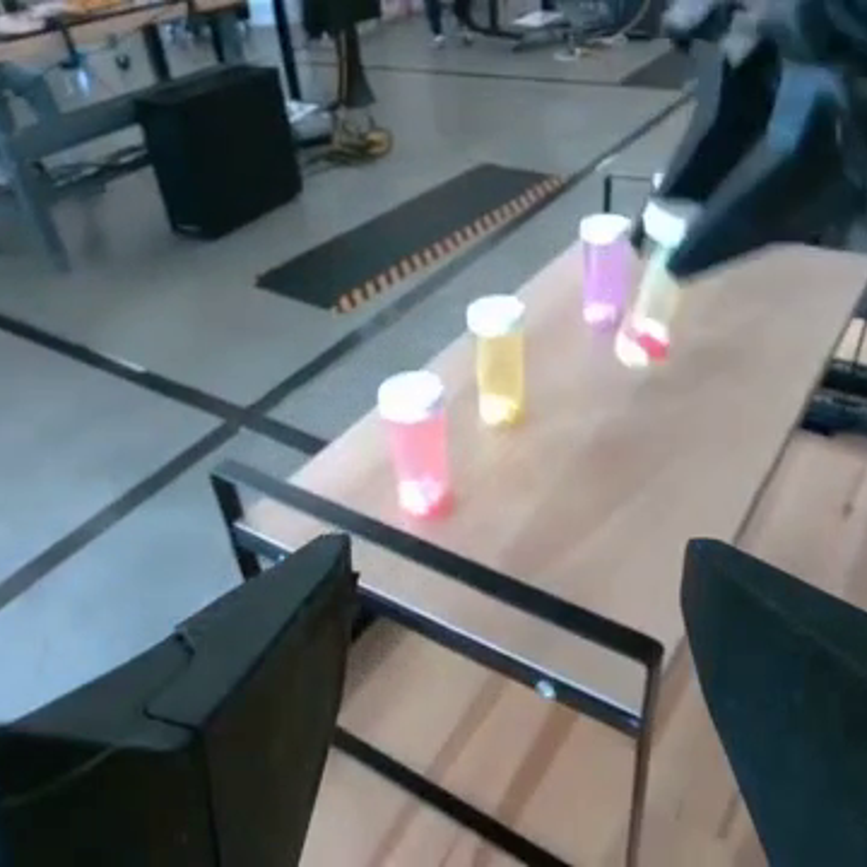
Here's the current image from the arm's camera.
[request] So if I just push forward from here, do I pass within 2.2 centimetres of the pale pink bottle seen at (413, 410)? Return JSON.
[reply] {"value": false}
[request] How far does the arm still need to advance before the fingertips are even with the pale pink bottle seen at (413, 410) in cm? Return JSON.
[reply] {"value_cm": 20.2}
